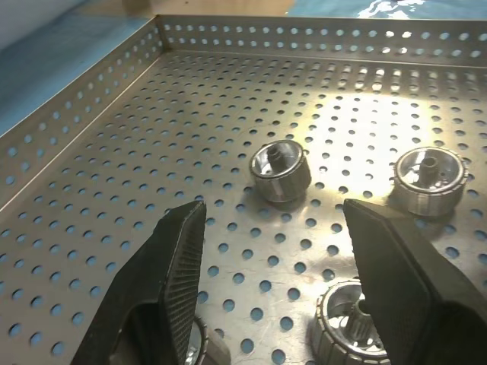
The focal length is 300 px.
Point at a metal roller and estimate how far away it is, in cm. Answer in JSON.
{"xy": [430, 174], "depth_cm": 16.4}
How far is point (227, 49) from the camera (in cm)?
33.7
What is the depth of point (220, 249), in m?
0.177
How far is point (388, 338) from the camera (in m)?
0.074
